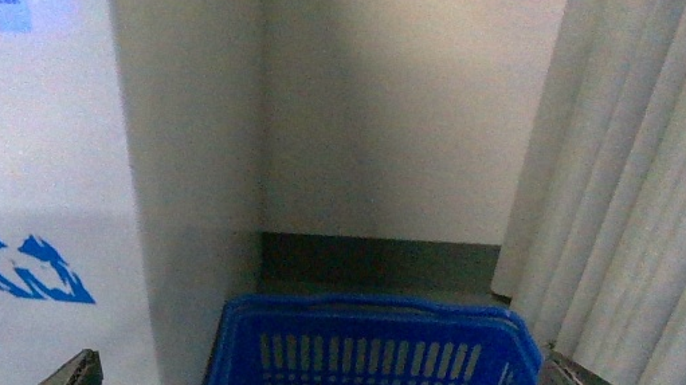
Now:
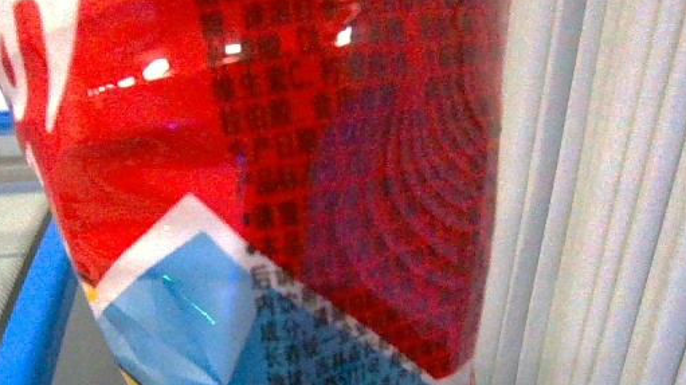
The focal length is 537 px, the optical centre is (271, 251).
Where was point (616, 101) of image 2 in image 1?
out of view
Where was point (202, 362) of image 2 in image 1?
moved
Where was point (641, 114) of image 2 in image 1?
out of view
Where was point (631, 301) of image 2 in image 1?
out of view
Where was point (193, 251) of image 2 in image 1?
out of view
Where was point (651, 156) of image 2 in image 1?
out of view
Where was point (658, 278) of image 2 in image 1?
out of view
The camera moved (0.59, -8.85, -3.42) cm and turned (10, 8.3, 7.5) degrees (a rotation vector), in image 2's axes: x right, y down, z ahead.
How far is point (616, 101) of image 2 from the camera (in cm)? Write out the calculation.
Same point in image 1: out of view, so can't triangulate
Depth by eye ≈ 43.1 cm
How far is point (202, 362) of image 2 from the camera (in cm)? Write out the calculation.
Same point in image 1: it moved, so can't triangulate
Depth by eye ≈ 5.9 cm
